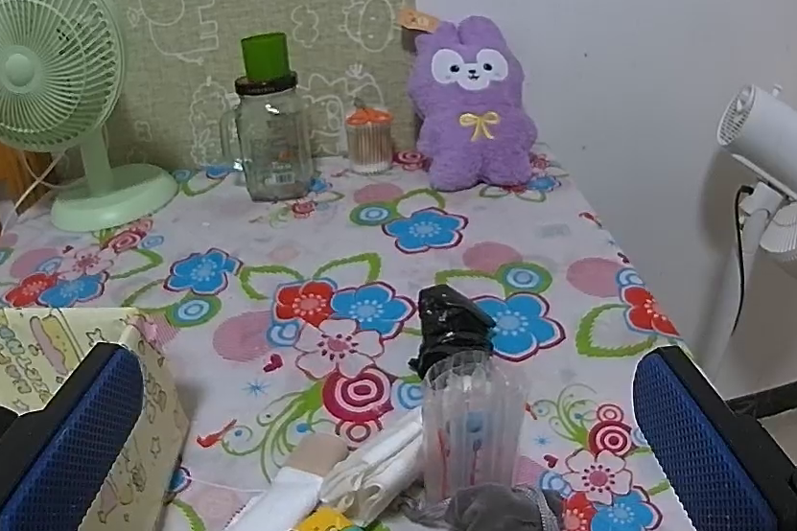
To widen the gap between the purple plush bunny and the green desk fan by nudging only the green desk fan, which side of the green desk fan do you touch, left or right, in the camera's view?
right
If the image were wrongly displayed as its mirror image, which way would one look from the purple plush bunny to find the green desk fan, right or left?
right
